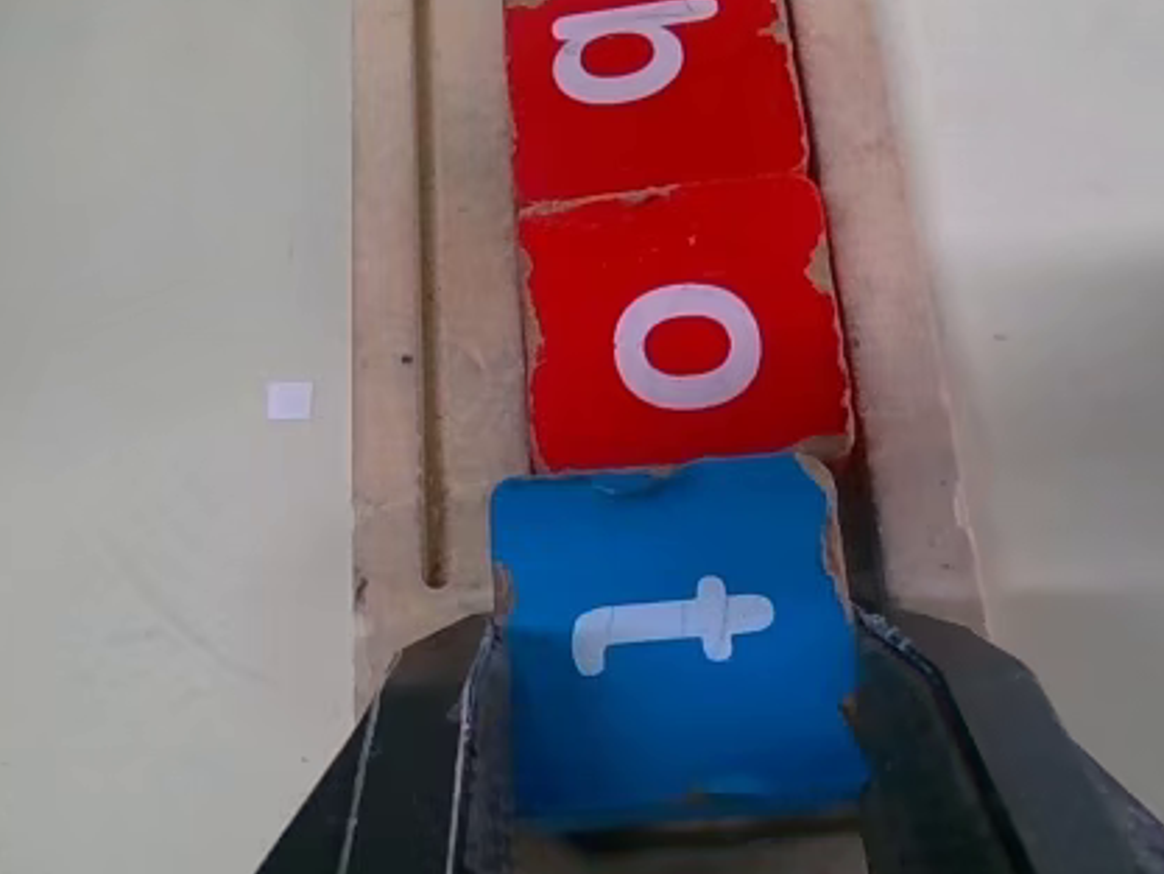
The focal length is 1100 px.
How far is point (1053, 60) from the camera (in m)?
0.121
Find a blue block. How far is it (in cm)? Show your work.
Location: (676, 612)
Edges: (662, 476), (693, 815)
Size in pixels = sqrt((693 - 662)**2 + (815 - 476)**2) = 340 px
Real size ~ 2.9 cm
Distance = focal length * real size / size in pixels = 1100 * 2.9 / 340 = 9.4 cm
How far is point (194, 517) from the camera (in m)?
0.120
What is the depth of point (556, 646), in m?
0.094
